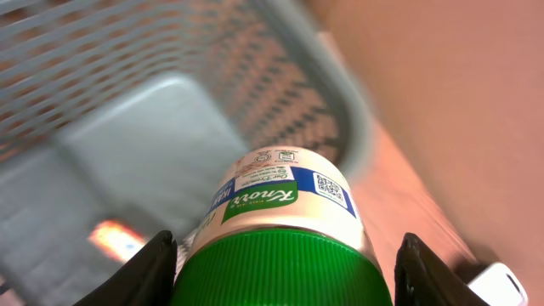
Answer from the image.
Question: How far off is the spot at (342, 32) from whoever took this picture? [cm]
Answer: 65.7 centimeters

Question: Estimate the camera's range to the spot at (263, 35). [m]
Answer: 0.318 meters

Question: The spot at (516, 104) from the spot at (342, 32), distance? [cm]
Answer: 37.9 centimeters

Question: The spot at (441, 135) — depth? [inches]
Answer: 22.5 inches

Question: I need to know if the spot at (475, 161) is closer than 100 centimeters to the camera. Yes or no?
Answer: yes

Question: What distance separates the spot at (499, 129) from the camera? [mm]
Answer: 474 millimeters

